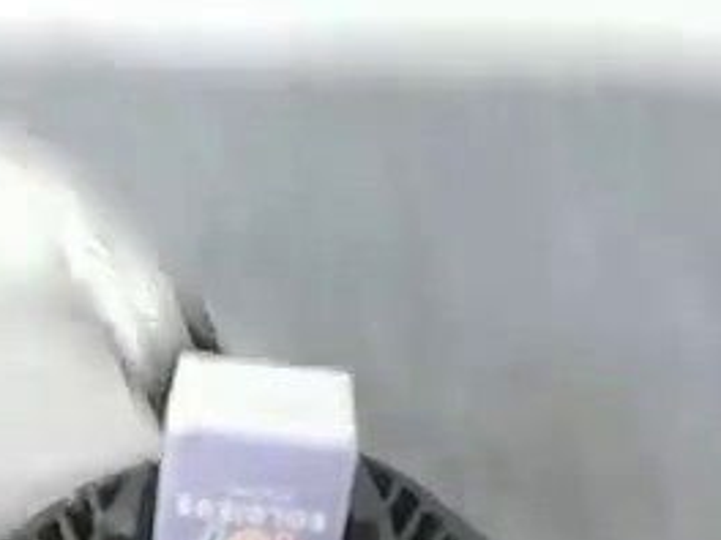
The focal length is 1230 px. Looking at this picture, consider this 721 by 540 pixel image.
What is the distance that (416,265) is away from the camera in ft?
1.413

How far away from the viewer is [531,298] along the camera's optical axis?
1.358ft

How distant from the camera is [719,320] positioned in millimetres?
397

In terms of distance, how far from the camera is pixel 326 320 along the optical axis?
0.421m

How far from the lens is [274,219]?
0.455 metres

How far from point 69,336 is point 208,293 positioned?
0.172 ft

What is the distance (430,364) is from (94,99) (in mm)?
205

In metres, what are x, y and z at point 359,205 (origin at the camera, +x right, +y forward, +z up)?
(-0.001, 0.453, 0.024)

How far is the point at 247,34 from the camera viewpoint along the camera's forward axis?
525mm

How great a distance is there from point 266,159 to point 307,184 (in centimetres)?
2.3

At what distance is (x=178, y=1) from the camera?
52.2 centimetres

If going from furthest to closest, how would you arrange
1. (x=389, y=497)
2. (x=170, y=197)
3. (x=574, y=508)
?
(x=170, y=197) → (x=574, y=508) → (x=389, y=497)

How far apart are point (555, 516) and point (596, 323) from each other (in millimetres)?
72

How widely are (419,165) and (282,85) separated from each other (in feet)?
0.253

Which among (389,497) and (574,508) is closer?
(389,497)

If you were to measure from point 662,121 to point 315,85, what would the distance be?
0.137 meters

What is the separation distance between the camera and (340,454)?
0.373 feet

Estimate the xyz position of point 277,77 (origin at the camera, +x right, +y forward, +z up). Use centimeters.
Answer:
(-3.4, 50.7, 7.9)

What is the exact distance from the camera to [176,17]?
532 millimetres

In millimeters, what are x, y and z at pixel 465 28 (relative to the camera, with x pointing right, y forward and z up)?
(42, 501, 98)

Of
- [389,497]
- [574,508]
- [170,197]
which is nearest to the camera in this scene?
[389,497]
